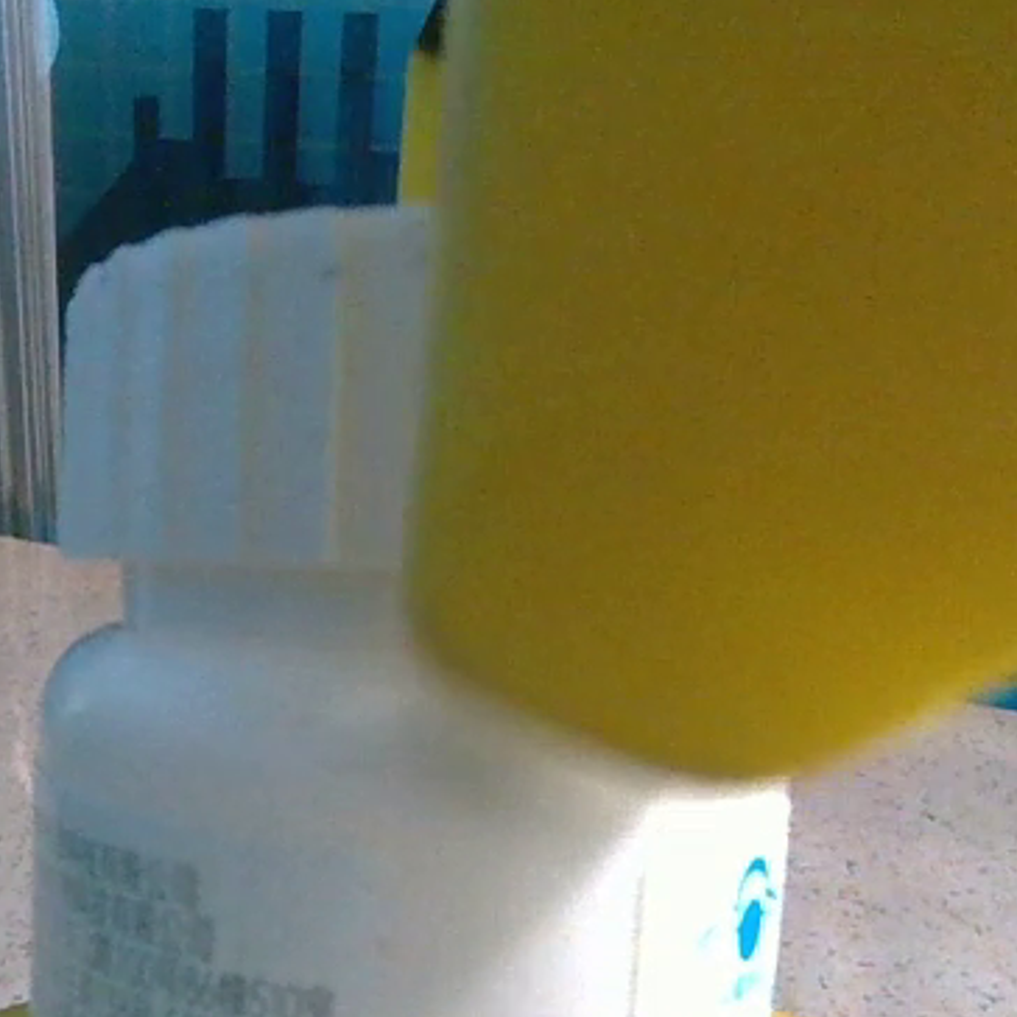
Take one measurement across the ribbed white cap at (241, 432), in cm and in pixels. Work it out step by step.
Real span ≈ 1.6 cm
Edge pixels: (237, 566), (248, 220)
Span in pixels = √((248 − 237)² + (566 − 220)²) = 346 px
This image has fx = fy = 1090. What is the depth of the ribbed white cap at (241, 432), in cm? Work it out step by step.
Depth = focal length × real span ÷ span in pixels = 1090 × 1.6 ÷ 346 = 5.0 cm
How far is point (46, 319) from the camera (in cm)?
66.6
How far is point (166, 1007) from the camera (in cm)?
5.1
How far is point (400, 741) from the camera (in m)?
0.049
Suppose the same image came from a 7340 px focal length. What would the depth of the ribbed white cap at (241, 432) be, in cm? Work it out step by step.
Depth = focal length × real span ÷ span in pixels = 7340 × 1.6 ÷ 346 = 33.9 cm
